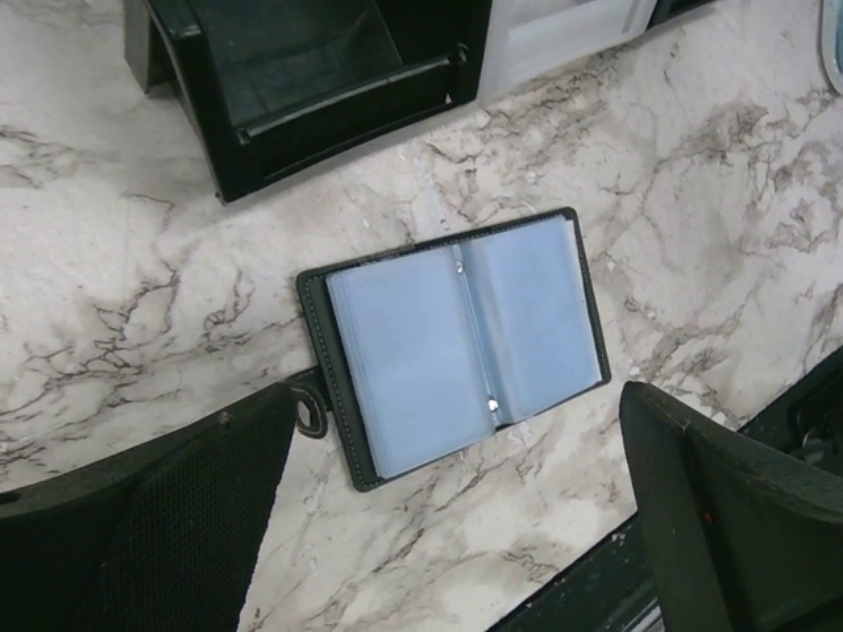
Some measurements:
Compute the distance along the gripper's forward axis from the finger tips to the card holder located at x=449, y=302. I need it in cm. Looks like 10.2 cm.
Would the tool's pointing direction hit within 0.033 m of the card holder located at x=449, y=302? No
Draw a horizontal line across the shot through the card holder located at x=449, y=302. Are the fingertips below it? Yes.
